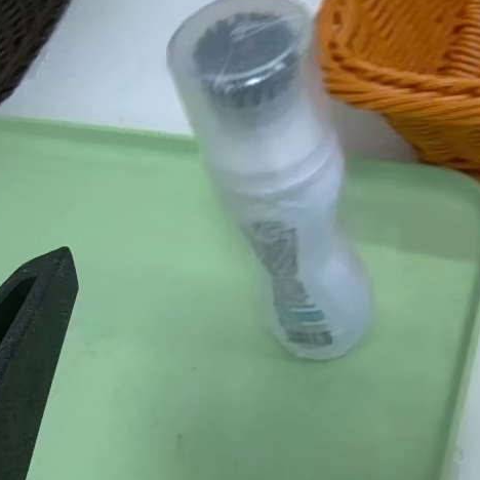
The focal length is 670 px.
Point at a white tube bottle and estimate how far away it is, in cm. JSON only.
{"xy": [244, 66], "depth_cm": 16.6}
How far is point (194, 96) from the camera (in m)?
0.173
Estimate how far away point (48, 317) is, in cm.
10.5
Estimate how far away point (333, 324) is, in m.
0.261
